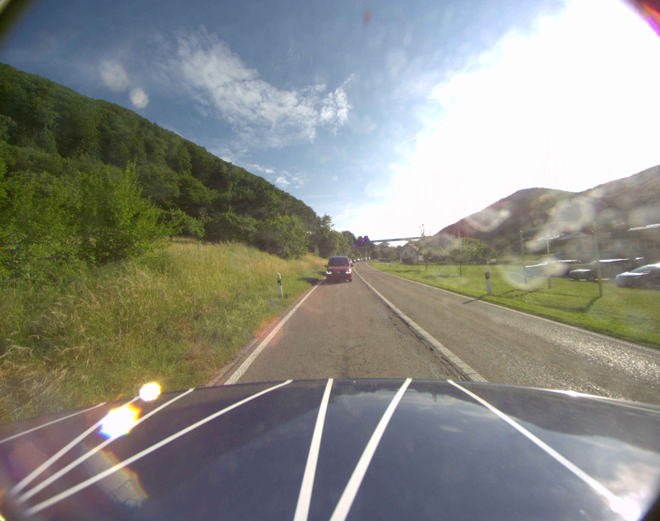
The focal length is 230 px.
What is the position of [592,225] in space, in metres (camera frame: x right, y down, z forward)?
(12.06, -1.75, 10.68)

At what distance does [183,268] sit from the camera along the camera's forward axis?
9729 millimetres

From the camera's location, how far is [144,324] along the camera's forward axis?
14.7 feet

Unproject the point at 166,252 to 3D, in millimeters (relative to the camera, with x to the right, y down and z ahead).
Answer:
(-7512, -458, 10559)

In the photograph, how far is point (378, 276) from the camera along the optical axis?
20.4 m

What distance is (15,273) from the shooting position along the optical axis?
530 cm

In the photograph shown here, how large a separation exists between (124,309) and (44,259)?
11.2 feet

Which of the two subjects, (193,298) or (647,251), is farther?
(647,251)

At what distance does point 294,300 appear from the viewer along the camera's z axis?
925cm

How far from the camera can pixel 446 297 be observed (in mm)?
9202

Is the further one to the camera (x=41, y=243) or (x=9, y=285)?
(x=41, y=243)

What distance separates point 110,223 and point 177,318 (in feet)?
15.3

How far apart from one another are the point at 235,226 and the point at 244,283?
114ft

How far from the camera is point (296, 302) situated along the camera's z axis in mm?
8961

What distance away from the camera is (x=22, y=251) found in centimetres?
535

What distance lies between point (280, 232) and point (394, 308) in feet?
73.1

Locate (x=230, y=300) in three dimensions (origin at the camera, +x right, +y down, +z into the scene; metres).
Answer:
(-3.63, 1.34, 8.38)

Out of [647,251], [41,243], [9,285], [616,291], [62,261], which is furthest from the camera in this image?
[647,251]

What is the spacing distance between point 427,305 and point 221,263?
1036 centimetres

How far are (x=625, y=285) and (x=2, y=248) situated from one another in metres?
30.3

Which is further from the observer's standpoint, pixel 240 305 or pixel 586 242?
pixel 586 242

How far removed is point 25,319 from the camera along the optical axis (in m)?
4.36

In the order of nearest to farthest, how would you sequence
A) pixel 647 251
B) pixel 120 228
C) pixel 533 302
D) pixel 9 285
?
1. pixel 9 285
2. pixel 120 228
3. pixel 533 302
4. pixel 647 251
